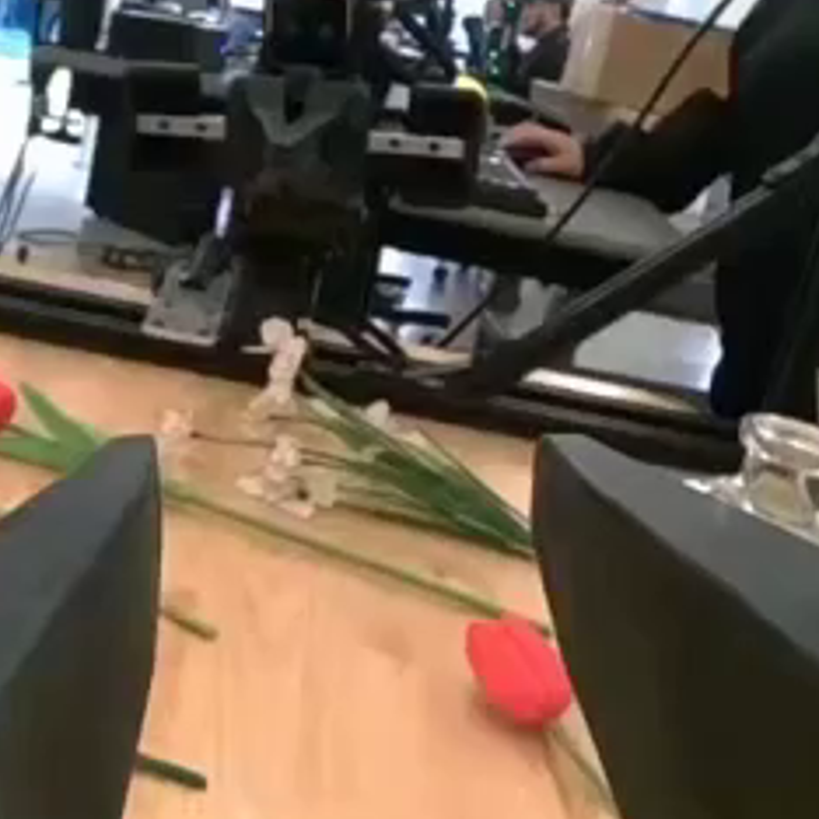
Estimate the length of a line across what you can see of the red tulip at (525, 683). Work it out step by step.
Physical size ≈ 4.4 cm
Edge pixels: (494, 620), (547, 727)
Apparent size = √((547 - 494)² + (727 - 620)²) = 119 px
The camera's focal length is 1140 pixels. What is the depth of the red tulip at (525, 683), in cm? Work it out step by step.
Depth = focal length × physical size / apparent size = 1140 × 4.4 / 119 = 42.2 cm
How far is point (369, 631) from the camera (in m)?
0.488
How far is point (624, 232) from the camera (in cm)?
130.2
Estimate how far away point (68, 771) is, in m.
0.073
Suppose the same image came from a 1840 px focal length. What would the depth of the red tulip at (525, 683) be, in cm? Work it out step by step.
Depth = focal length × physical size / apparent size = 1840 × 4.4 / 119 = 68.0 cm
